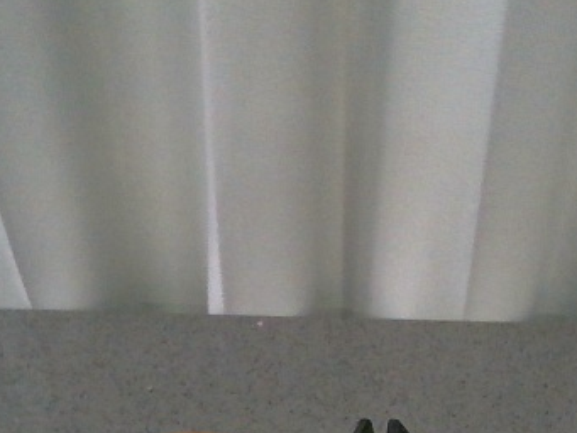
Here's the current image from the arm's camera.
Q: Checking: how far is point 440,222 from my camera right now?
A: 53.6 cm
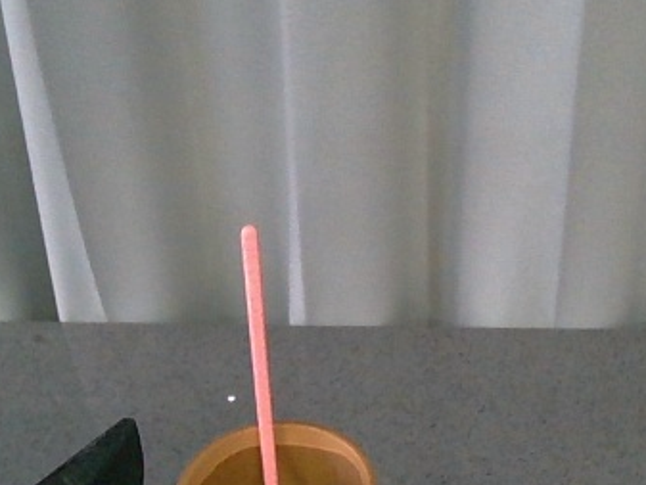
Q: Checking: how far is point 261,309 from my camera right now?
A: 33.9 cm
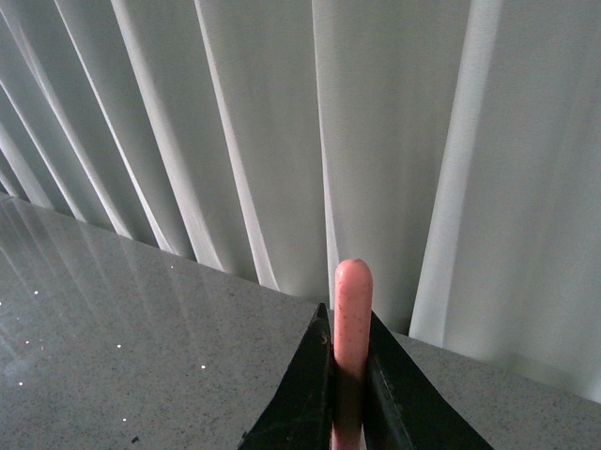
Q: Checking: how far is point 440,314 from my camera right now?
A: 45.1 cm
